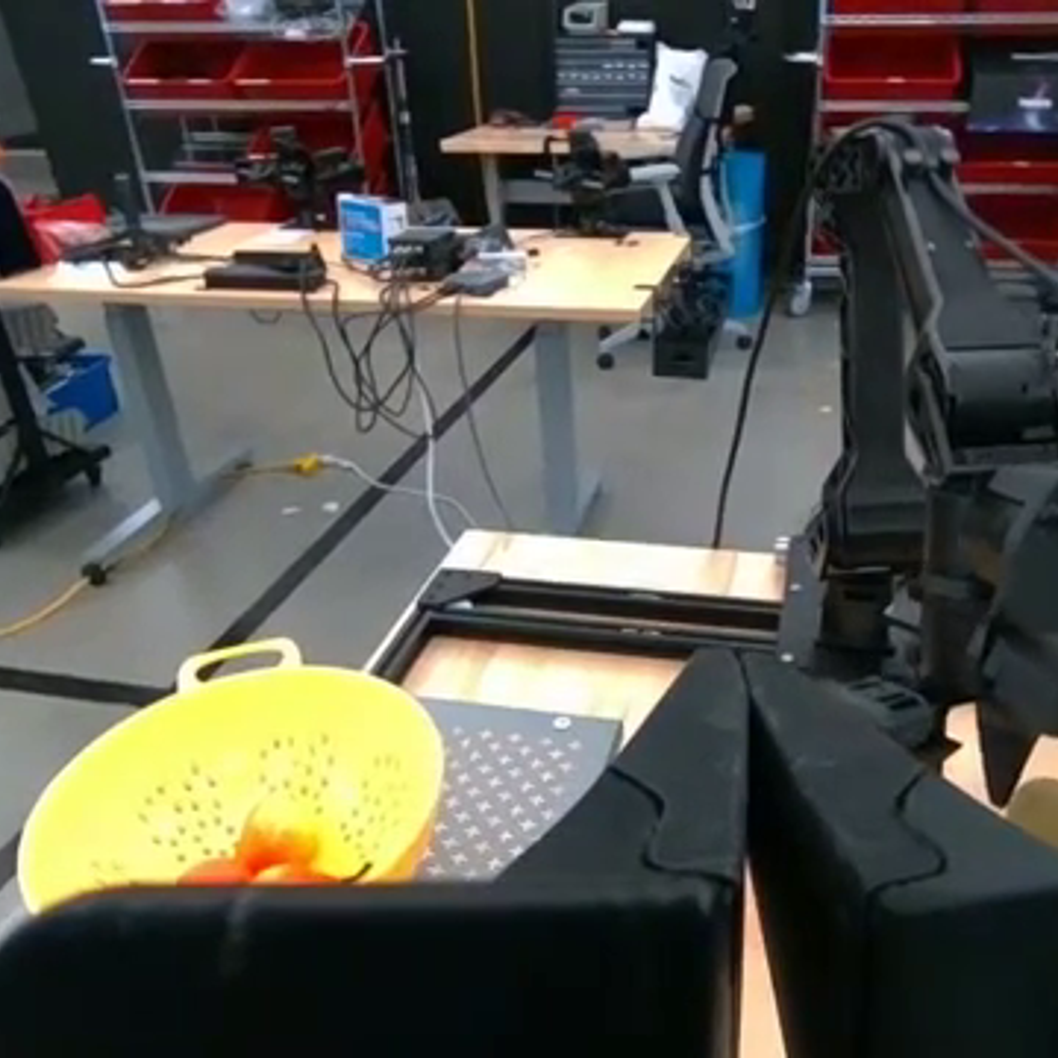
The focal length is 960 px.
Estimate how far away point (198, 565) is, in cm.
257.8
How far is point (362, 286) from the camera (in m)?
2.080
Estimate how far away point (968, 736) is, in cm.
69.8
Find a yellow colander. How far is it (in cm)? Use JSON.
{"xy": [310, 733], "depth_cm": 42.7}
